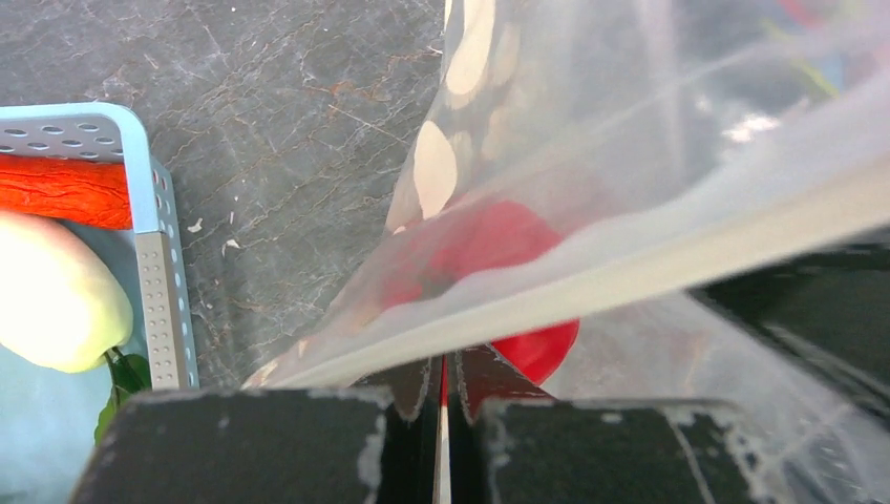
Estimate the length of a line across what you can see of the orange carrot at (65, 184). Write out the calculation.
True size ≈ 3.2 cm
Endpoints: (63, 219), (68, 159)
Size in the image = sqrt((68 - 63)^2 + (219 - 159)^2) = 60 px
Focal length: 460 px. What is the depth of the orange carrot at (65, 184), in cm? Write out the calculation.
Distance from the camera = focal length * true size / size in the image = 460 * 3.2 / 60 = 24.5 cm
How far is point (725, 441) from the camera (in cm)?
3.3
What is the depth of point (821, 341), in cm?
6.7
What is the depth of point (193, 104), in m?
0.30
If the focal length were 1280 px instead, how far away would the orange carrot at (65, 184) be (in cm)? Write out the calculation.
Distance from the camera = focal length * true size / size in the image = 1280 * 3.2 / 60 = 68.3 cm
